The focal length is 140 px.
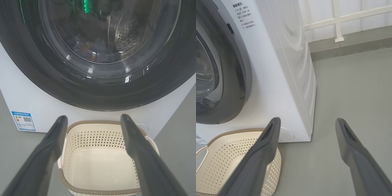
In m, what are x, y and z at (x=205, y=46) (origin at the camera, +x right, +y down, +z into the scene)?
(-0.182, -0.107, 0.293)

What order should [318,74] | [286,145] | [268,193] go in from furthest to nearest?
[318,74], [286,145], [268,193]

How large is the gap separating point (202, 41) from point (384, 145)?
0.566 metres

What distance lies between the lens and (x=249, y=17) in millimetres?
272

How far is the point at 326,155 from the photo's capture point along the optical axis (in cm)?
46.7

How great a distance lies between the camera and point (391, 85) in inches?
24.56

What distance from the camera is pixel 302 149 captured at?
517 mm

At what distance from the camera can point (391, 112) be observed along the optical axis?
51.0 centimetres

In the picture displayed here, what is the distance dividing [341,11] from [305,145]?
90.4cm

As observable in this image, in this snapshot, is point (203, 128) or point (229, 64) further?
point (203, 128)

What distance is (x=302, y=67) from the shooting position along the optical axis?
515 millimetres

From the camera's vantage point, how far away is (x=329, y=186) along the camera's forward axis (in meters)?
0.390

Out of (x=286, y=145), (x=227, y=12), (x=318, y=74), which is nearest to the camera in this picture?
(x=227, y=12)

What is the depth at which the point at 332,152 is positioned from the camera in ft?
1.535

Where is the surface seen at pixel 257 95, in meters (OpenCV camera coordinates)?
(-0.104, -0.007, 0.404)

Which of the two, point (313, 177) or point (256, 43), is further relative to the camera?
point (313, 177)

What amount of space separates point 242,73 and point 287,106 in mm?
157

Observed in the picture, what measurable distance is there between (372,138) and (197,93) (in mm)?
599

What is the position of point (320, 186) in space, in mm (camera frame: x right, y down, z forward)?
(79, 263, 399)

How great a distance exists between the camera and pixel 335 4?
0.858 m

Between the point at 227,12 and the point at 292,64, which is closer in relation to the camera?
the point at 227,12

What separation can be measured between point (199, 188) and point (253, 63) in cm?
45.0

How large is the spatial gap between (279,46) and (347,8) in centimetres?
83.6
